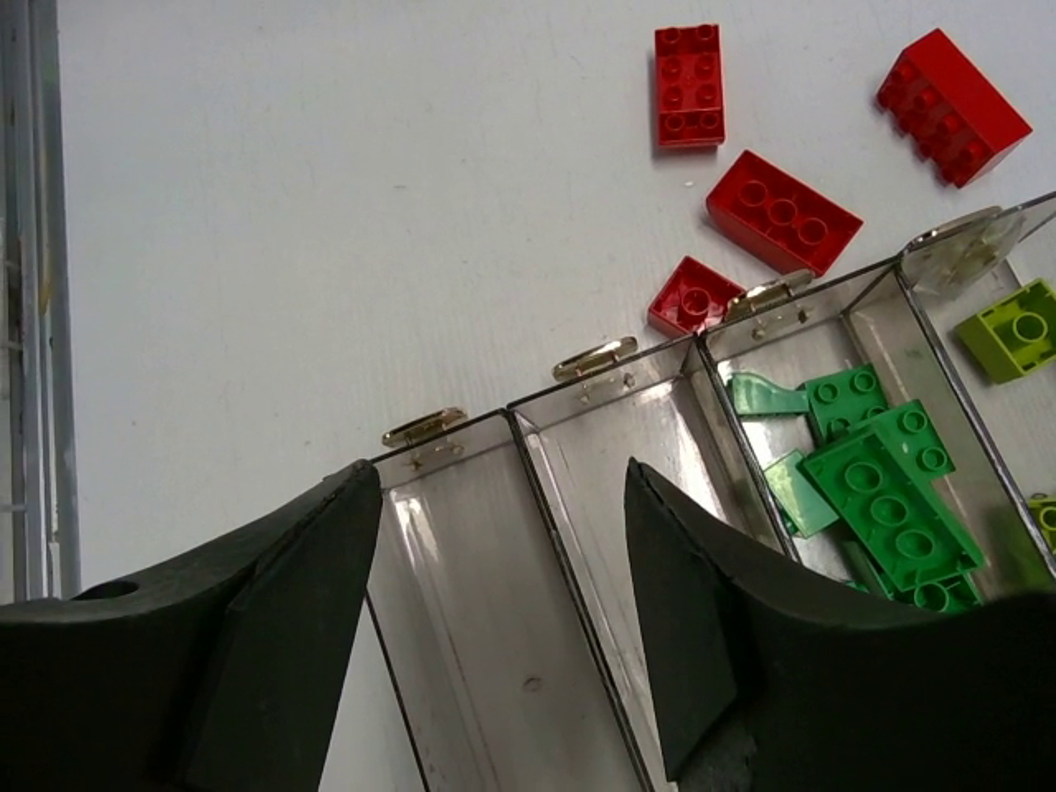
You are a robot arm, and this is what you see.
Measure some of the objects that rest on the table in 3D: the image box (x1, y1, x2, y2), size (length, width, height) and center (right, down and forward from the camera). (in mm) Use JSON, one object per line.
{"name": "red toy brick", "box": [876, 28, 1031, 188], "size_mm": [64, 26, 31], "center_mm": [193, -129, 298]}
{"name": "red toy brick", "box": [655, 25, 726, 148], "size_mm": [64, 32, 22], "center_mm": [81, -150, 324]}

